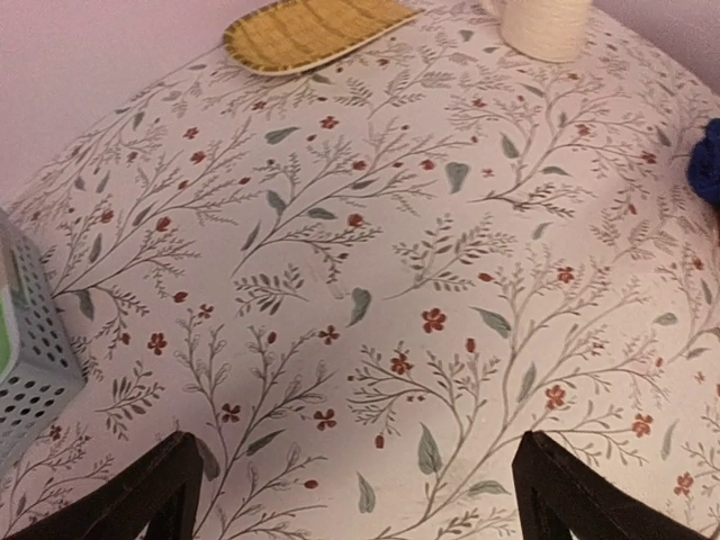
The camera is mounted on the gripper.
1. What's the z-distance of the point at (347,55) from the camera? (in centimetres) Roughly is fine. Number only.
38
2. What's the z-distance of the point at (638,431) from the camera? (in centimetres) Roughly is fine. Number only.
19
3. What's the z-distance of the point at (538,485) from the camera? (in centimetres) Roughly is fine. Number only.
8
